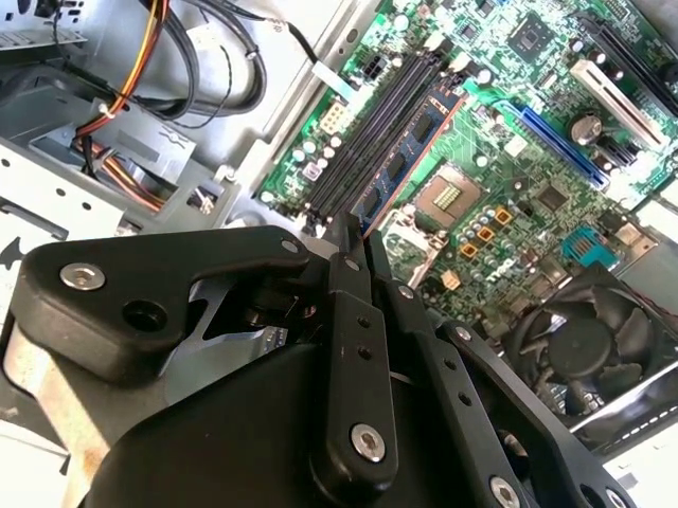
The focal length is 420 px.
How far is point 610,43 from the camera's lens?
0.261 metres

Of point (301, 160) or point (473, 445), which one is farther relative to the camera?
point (301, 160)

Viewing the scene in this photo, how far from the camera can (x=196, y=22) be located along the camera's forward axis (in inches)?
10.37

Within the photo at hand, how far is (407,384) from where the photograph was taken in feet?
0.291

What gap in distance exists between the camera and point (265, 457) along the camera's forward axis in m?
0.061

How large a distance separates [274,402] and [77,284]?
3.8 centimetres

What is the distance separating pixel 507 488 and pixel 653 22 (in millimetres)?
316

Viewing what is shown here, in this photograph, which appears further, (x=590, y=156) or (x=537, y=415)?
(x=590, y=156)

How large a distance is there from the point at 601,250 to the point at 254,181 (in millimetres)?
268

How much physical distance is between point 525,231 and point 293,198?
0.186 metres

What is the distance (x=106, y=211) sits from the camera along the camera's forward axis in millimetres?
165

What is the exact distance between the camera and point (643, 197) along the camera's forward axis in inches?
12.56

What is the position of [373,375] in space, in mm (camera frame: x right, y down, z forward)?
(6, 22, 77)

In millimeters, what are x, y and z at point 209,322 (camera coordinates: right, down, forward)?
(-30, 16, 96)

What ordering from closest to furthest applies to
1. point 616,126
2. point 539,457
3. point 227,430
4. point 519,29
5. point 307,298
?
point 227,430
point 539,457
point 307,298
point 519,29
point 616,126

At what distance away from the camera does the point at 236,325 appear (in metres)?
0.105

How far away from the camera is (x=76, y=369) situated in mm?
65

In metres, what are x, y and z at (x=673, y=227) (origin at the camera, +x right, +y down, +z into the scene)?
(0.236, -0.019, 0.292)

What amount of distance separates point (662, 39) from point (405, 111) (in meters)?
0.167

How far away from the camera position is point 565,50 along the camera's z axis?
267 millimetres

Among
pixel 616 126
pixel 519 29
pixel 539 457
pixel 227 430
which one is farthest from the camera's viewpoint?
pixel 616 126

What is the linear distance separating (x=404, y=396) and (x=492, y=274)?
295 millimetres
